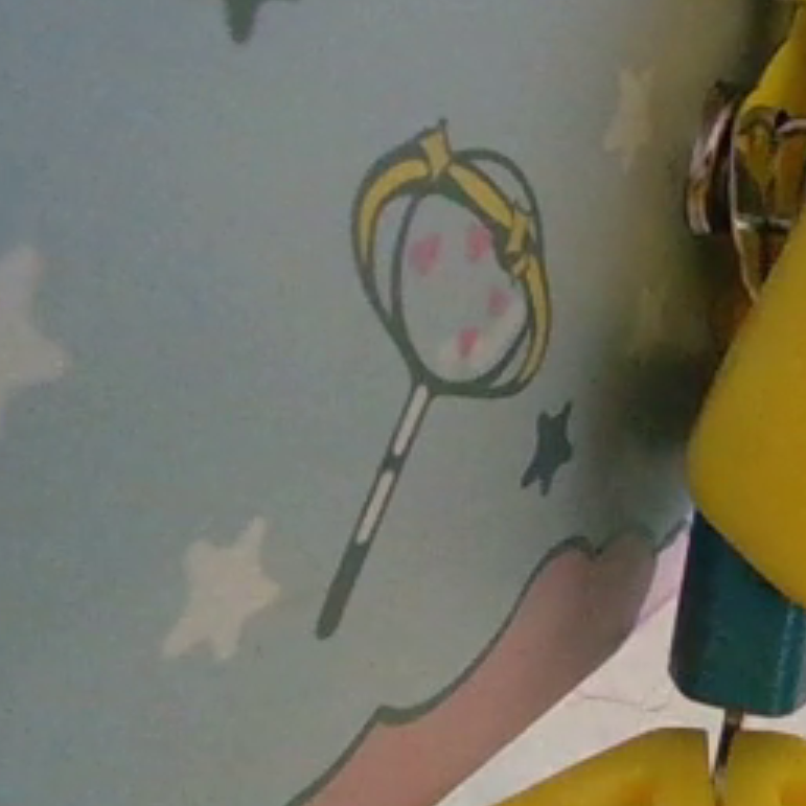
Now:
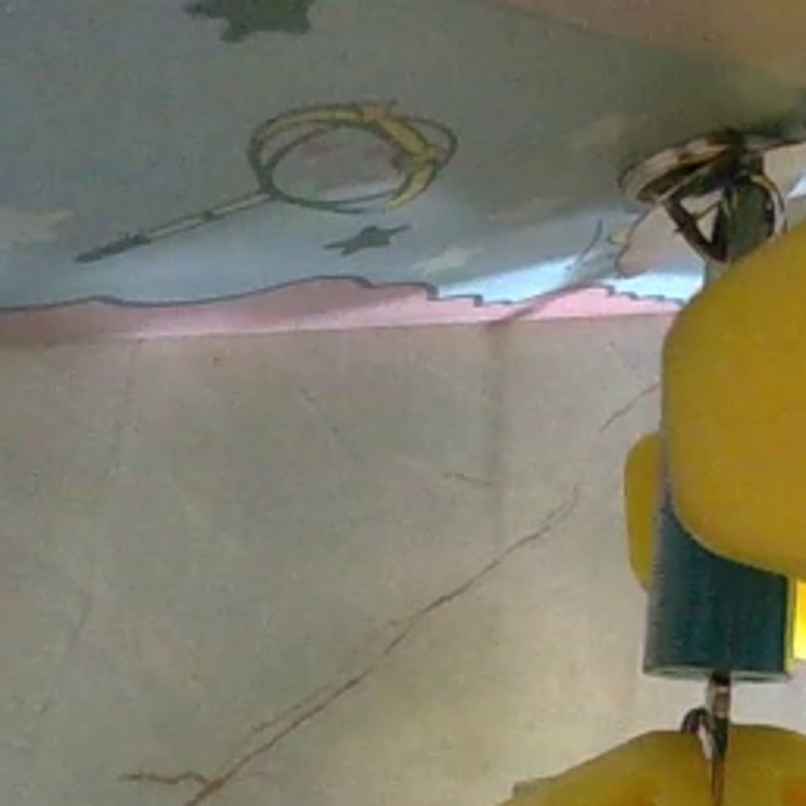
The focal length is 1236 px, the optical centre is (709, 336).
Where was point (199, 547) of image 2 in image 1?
out of view
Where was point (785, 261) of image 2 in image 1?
moved
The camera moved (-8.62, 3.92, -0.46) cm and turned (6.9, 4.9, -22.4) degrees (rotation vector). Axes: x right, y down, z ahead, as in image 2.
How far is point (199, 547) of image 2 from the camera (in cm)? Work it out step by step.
Match in image 1: out of view, so can't triangulate
Depth by eye ≈ 10.4 cm
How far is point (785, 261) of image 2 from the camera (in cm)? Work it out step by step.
Match in image 1: it moved, so can't triangulate
Depth by eye ≈ 7.2 cm
